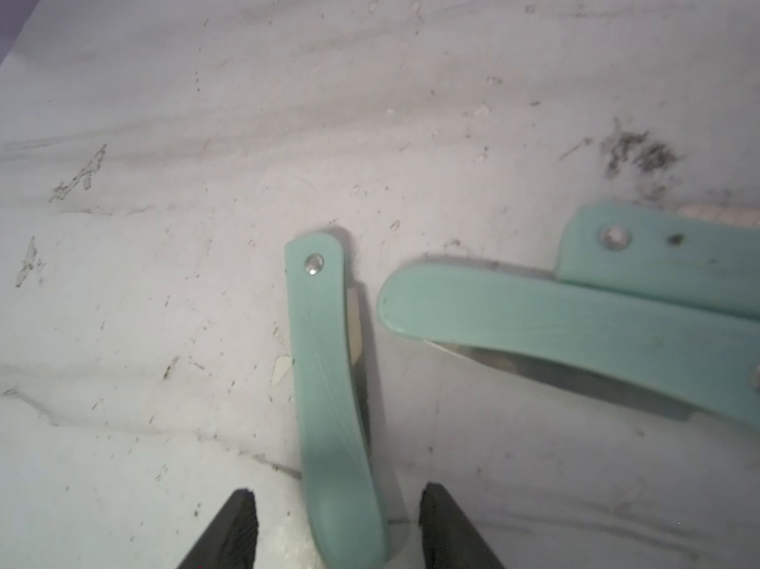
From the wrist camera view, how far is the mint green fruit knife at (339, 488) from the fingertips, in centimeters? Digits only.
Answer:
0.5
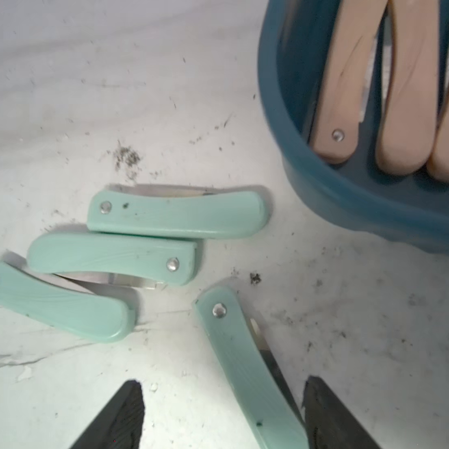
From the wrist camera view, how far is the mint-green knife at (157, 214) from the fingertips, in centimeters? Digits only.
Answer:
8.4
